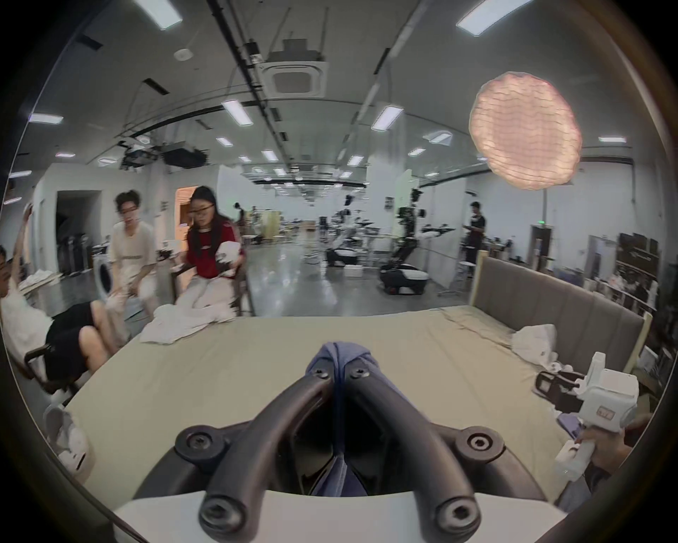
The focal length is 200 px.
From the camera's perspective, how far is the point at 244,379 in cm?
55.2

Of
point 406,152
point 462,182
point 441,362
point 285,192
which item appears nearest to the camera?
point 441,362

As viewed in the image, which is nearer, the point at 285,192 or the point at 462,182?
the point at 462,182

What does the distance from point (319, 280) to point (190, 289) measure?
235.7cm

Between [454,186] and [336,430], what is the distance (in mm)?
3361

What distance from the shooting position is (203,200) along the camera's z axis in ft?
3.069

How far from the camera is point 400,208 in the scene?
275.2cm

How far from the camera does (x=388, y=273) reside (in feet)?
8.929

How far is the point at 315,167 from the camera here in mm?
7047

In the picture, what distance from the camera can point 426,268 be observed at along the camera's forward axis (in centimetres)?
362.2

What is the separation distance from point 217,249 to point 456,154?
28.744 ft

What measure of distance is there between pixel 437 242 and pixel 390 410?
11.925ft

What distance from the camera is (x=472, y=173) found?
6.319 meters

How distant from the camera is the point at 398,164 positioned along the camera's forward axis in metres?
5.538

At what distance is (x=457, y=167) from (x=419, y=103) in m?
3.483

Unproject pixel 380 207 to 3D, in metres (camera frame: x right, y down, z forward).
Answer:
(1.236, -1.969, 5.811)

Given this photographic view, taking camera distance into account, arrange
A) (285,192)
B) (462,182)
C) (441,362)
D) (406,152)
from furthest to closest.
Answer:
(285,192), (406,152), (462,182), (441,362)

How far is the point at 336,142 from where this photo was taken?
659.2cm

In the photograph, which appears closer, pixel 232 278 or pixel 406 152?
pixel 232 278

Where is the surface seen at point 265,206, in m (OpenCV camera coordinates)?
(-2.668, -2.358, 6.623)

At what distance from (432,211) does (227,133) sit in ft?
22.731

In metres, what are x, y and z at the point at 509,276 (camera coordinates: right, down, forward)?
(0.974, 0.028, 0.882)

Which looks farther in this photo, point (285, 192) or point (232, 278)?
point (285, 192)
